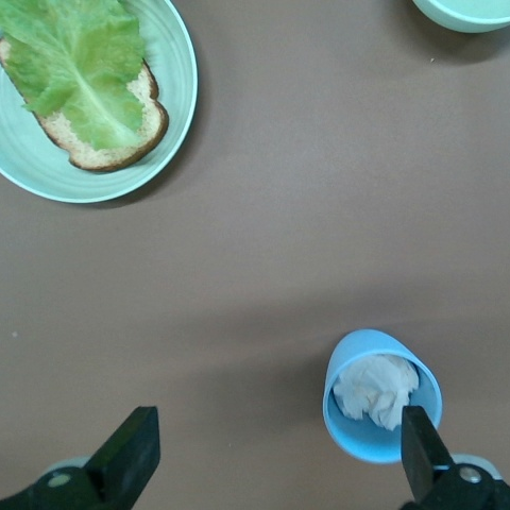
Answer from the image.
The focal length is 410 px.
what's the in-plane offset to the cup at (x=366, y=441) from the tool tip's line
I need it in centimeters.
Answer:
right by 5.3, then down by 8.3
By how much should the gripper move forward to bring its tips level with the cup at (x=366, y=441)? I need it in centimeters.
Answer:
13.0
